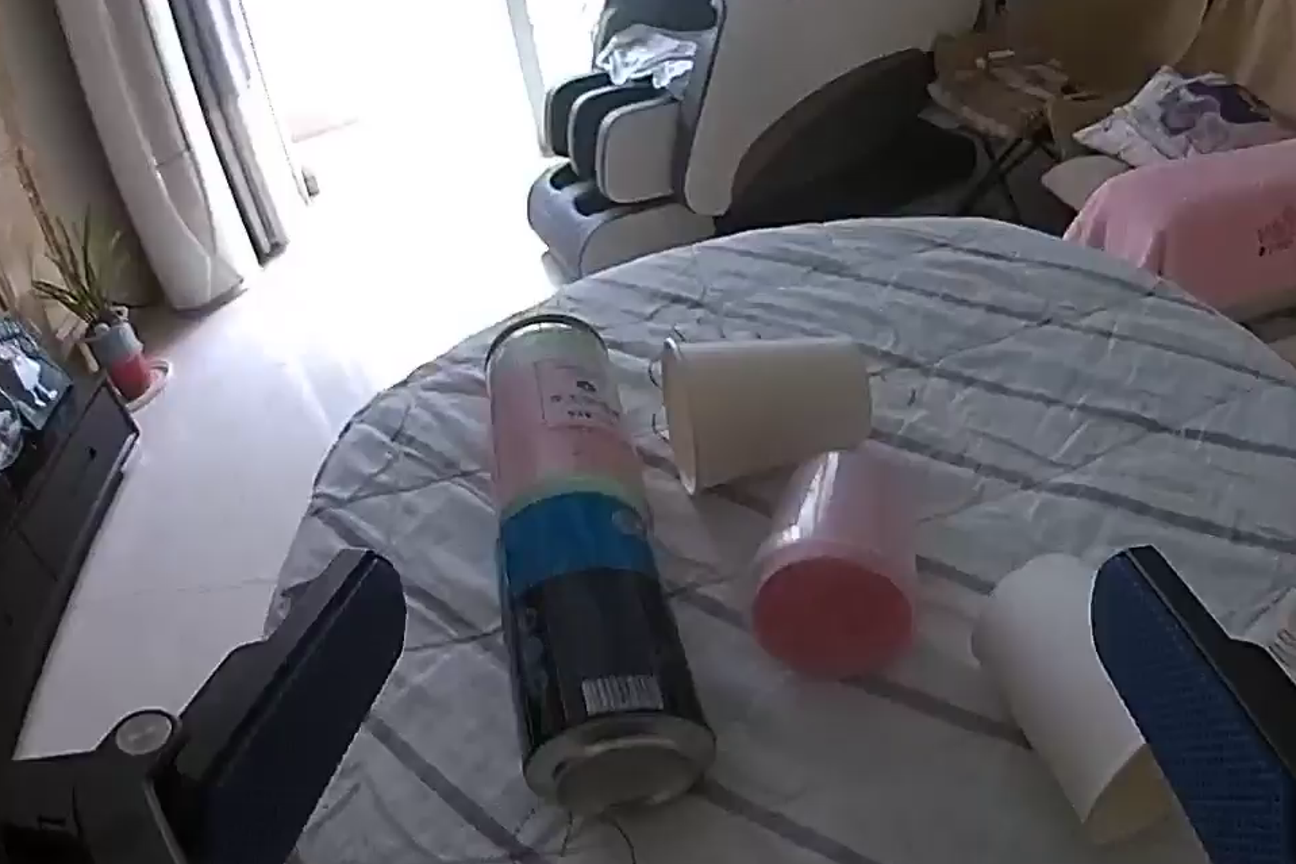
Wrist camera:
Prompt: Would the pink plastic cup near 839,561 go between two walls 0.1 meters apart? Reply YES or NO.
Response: YES

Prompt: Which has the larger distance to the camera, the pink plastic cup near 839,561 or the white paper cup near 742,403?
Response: white paper cup

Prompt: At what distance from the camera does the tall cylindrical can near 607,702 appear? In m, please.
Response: 0.228

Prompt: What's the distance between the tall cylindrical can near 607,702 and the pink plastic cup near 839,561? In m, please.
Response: 0.090

